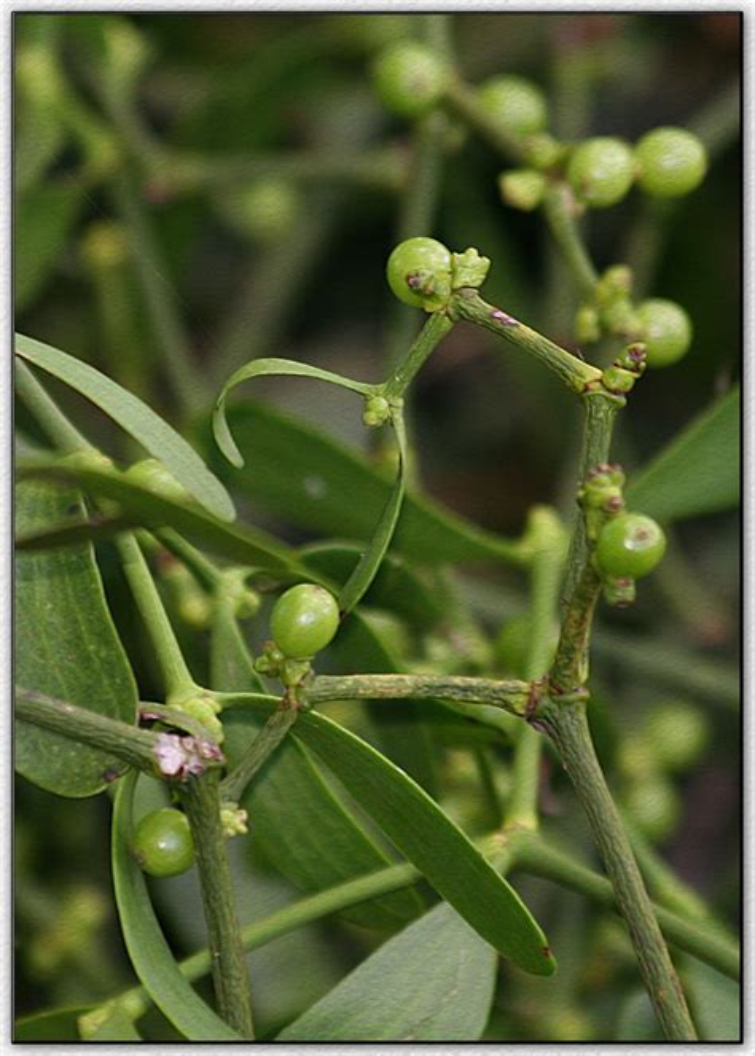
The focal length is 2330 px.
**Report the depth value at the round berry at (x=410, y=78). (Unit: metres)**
0.267

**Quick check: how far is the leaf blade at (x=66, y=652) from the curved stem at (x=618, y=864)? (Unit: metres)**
0.050

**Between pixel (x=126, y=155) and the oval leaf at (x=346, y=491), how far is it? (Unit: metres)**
0.077

